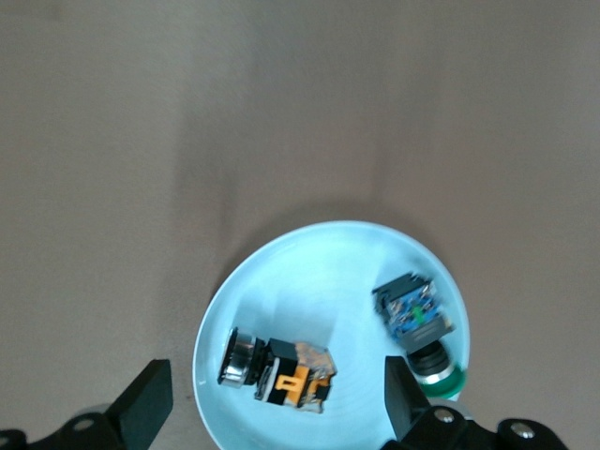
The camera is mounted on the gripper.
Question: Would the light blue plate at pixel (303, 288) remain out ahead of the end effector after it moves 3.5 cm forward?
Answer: yep

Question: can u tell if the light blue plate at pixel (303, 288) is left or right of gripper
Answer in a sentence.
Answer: To center on the light blue plate at pixel (303, 288), the arm must translate right.

